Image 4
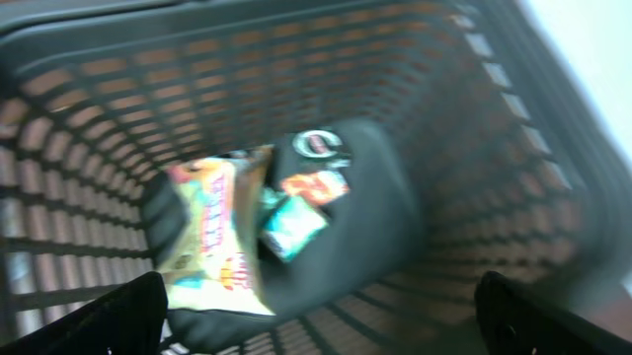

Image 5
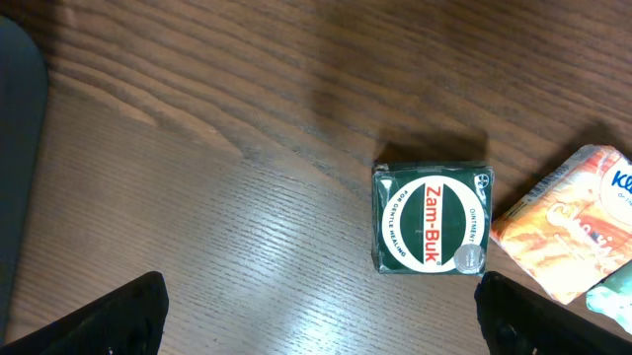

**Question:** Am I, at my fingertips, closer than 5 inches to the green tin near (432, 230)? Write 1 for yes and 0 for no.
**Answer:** 1

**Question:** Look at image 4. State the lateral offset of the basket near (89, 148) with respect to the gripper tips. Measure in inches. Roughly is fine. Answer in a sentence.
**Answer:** The side-to-side move that centers the gripper on the basket near (89, 148) is 8 inches to the left.

